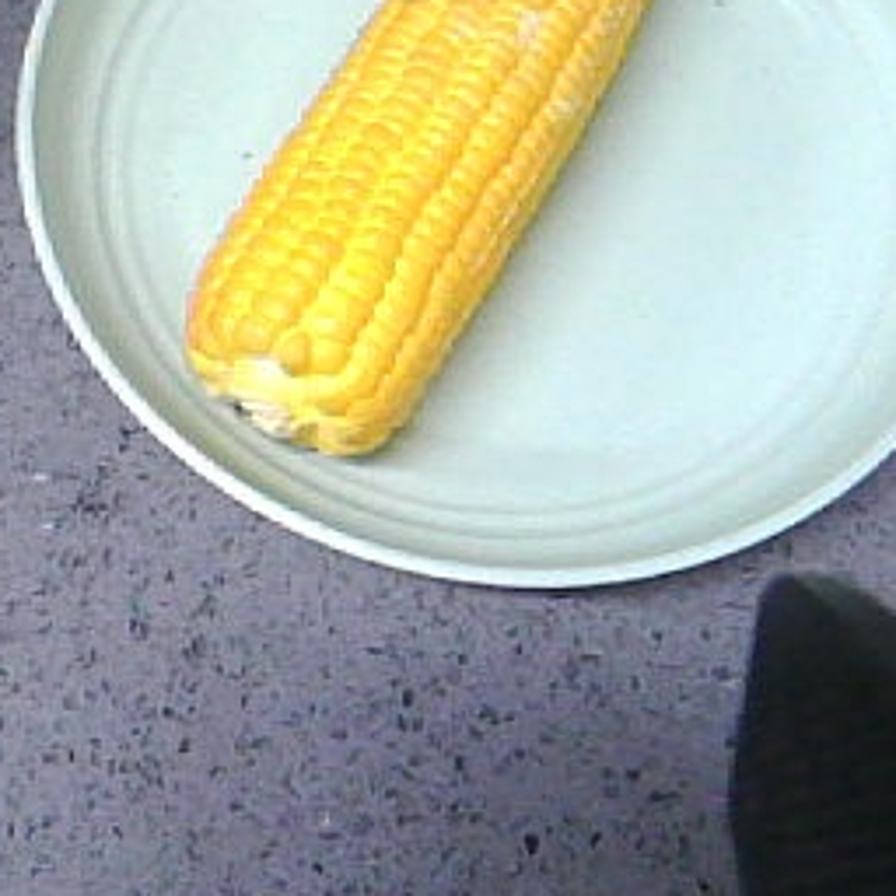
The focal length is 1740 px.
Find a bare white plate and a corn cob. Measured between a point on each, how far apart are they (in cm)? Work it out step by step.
Bare white plate: pixel (743, 292), depth ≈ 35.2 cm
Corn cob: pixel (355, 264), depth ≈ 30.9 cm
Difference in the image plane ≈ 8.1 cm
Depth difference = 35.2 - 30.9 = 4.3 cm
Total distance = √(difference in the image plane² + depth difference²) = √(8.1² + 4.3²) = 9.2 cm
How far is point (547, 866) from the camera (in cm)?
31.5
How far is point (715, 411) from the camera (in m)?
0.340
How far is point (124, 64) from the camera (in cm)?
37.1
